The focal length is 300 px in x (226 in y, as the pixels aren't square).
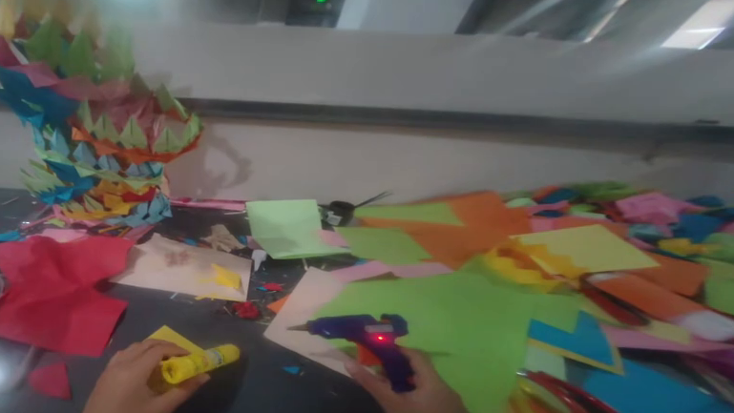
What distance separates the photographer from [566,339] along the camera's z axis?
0.541 m

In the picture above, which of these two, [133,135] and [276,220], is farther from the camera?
[276,220]

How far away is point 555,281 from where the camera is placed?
66.5 centimetres

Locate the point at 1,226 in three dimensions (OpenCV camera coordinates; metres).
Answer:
(-0.612, 0.023, 0.324)

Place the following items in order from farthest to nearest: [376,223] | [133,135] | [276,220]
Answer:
[376,223], [276,220], [133,135]

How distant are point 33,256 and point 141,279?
159mm

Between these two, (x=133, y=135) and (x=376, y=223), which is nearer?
(x=133, y=135)

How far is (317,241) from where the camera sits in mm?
603

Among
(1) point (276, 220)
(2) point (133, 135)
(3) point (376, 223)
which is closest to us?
(2) point (133, 135)

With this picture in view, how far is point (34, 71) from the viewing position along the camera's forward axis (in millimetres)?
226

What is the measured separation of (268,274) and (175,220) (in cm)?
25.9

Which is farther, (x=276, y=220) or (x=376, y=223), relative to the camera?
(x=376, y=223)

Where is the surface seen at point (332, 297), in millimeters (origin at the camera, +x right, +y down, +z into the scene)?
(-37, 173, 455)

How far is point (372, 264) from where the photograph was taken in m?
0.577

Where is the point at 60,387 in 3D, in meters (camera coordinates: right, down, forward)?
(-0.271, 0.235, 0.170)

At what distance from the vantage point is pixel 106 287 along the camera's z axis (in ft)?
0.977

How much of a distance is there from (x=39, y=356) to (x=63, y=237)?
301 mm

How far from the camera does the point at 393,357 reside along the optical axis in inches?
13.23

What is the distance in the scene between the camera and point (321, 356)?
0.342 metres

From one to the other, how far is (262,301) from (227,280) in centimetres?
6.9

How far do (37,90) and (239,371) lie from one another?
1.516 feet

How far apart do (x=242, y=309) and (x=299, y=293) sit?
10.2cm

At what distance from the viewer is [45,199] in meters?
0.331
